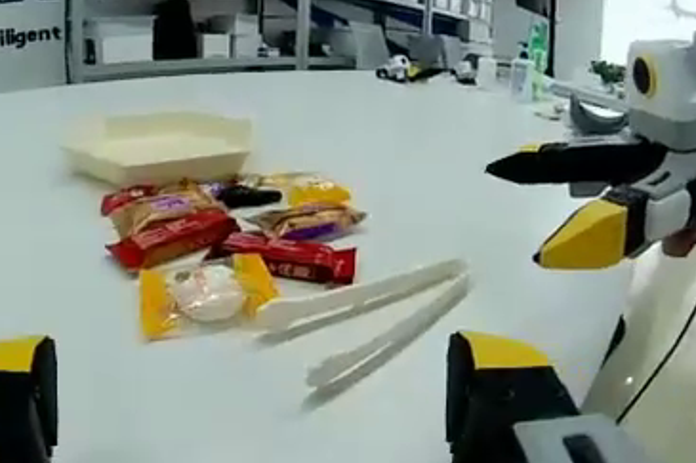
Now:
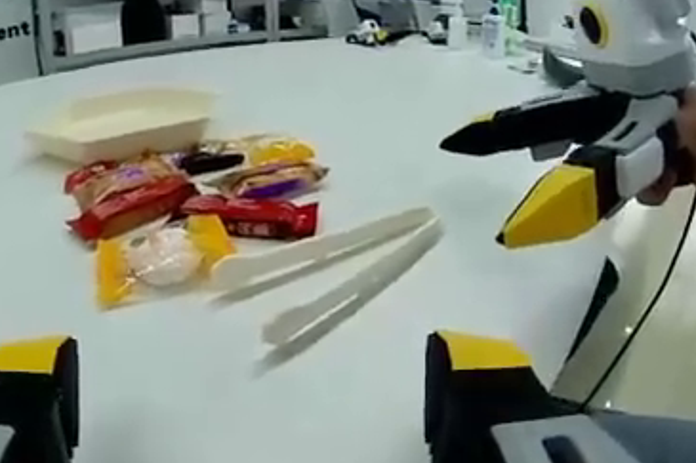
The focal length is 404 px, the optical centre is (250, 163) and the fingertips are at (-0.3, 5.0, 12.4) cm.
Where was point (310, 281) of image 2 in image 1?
[348, 326]
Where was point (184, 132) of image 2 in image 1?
[223, 164]
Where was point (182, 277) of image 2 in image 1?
[226, 315]
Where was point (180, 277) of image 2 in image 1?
[224, 315]
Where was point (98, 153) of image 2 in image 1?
[136, 177]
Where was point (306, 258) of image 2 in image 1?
[344, 303]
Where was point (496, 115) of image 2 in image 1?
[542, 148]
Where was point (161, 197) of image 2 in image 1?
[202, 230]
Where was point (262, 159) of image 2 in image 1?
[300, 198]
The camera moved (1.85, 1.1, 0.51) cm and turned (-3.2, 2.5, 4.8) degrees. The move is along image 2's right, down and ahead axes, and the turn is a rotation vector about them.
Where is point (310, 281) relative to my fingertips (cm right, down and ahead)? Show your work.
Match in image 1: (348, 326)
Lens distortion: too large to triangulate
Depth by eye ≈ 19.6 cm
Right of the camera ≈ 3.1 cm
Down from the camera ≈ 5.9 cm
Offset = (right, down, depth) - fingertips = (3.1, 5.9, 19.6) - (-0.3, 5.0, 12.4) = (3.4, 0.9, 7.2) cm
Between the fingers? no
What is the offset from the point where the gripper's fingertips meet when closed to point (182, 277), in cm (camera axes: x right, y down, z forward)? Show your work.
Match in image 1: (226, 315)
Lens distortion: small
Corrected for the turn = (226, 315) rotated by (3.2, -2.5, -4.8) degrees = (221, 292)
Shift in x = 221 - 182 = 39 px
Pixels from centre = 221 - 250 = -29 px
Depth = (focal length × move right - pixels from centre × move ahead) / shift = (404 × 1.85 - (-29) × 0.51) / 39 = (747.4 - (-14.79)) / 39 = 762.19 / 39 = 19.5 cm
Right of the camera ≈ -3.4 cm
Down from the camera ≈ 5.7 cm
Offset = (right, down, depth) - fingertips = (-3.4, 5.7, 19.5) - (-0.3, 5.0, 12.4) = (-3.1, 0.7, 7.1) cm
Between the fingers? no
